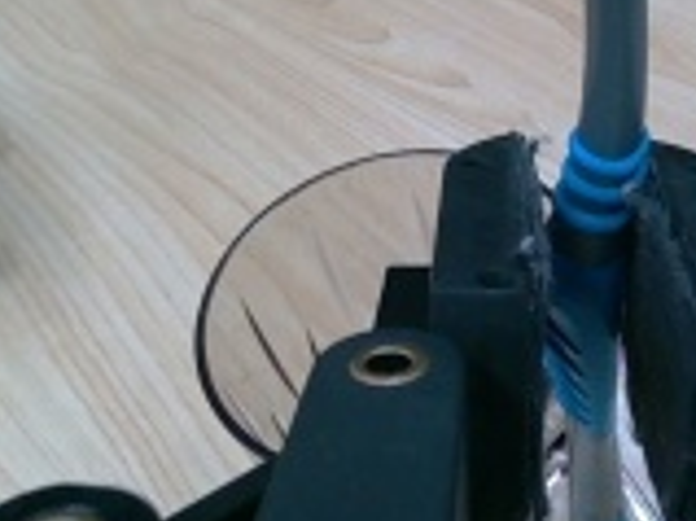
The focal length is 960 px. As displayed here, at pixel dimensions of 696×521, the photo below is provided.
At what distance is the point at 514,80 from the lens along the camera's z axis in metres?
0.36

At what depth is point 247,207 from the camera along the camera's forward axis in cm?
35.4

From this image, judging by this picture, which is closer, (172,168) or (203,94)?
(172,168)

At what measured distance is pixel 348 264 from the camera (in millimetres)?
221

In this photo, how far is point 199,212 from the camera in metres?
0.36

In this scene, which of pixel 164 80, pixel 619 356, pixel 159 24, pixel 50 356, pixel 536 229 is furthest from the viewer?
pixel 159 24

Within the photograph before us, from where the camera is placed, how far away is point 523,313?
7.7cm

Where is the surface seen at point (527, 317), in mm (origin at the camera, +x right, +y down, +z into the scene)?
(15, 5, 77)

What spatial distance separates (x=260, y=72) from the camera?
0.40 metres

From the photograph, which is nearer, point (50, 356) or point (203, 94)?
point (50, 356)

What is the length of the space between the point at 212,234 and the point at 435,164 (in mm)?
161

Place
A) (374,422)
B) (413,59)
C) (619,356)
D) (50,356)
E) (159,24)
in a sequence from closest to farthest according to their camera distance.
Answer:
1. (374,422)
2. (619,356)
3. (50,356)
4. (413,59)
5. (159,24)

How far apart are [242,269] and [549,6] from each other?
9.45 inches

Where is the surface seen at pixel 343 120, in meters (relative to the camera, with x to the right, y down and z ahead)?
(-0.001, -0.055, 0.373)

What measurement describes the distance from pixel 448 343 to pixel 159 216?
0.30m

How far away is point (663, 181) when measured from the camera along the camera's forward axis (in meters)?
0.09

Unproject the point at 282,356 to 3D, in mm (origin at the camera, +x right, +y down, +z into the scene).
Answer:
(-13, 21, 216)

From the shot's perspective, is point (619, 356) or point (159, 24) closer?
point (619, 356)

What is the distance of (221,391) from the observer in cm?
18.0

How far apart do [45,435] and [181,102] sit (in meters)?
0.15

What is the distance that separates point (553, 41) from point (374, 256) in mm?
190

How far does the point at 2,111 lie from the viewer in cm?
42.8

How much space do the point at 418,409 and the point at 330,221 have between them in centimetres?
14.5
